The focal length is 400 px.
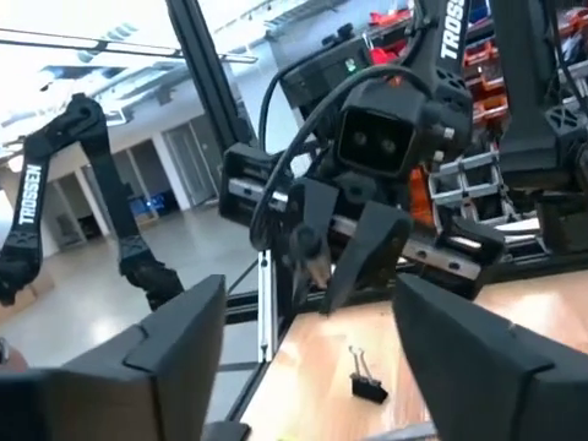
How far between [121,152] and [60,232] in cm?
134.0

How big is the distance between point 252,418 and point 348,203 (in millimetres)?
268

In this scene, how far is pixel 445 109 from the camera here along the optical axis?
0.26 m

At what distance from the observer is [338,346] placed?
477mm

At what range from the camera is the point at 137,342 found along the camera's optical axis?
0.212ft

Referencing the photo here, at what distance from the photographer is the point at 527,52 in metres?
0.43

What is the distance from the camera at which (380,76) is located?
25.9 centimetres

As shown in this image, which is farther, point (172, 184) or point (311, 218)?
point (172, 184)

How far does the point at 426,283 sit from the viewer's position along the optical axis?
98 millimetres

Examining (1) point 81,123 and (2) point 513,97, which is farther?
(1) point 81,123

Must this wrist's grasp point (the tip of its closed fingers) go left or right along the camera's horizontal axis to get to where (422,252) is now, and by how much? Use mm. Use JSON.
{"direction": "right", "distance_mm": 78}

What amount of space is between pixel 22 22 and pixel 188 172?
101.03 inches

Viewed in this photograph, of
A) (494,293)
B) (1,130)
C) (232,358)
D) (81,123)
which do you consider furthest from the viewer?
(1,130)

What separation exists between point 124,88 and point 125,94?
0.08 metres

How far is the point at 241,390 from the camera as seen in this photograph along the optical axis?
454 millimetres

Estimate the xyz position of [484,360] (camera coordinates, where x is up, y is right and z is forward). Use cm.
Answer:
(-2.4, 3.2, 6.9)

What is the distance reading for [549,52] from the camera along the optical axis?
1.438 feet

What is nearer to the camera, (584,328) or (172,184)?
(584,328)

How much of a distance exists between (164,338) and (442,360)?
55mm

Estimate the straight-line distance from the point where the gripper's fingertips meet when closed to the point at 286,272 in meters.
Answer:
0.47

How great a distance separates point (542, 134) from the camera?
43.8 cm

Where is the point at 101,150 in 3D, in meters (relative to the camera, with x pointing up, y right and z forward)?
(0.121, -0.332, 0.657)

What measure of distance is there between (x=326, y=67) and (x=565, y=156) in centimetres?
29.1

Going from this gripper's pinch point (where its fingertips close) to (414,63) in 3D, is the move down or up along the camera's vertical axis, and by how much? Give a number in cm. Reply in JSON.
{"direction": "up", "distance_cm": 16.3}

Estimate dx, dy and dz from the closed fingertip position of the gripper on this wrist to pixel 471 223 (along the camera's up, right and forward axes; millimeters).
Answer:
(17, 105, 139)

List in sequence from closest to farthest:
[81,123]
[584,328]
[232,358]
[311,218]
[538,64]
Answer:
[311,218]
[584,328]
[538,64]
[232,358]
[81,123]

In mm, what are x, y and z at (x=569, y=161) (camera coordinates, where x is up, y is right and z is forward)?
(62, 287, 429)
